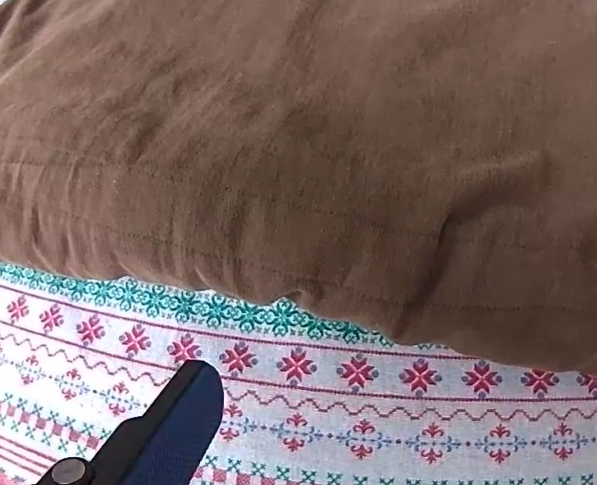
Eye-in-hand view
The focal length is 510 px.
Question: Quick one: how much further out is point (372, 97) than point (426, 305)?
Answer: 4.0 centimeters more distance.

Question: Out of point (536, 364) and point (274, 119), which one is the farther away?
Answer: Point (274, 119) is the farther one.

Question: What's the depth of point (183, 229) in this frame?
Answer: The camera is 22.2 centimeters from point (183, 229).

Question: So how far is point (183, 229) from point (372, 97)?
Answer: Close to 11.3 centimeters.

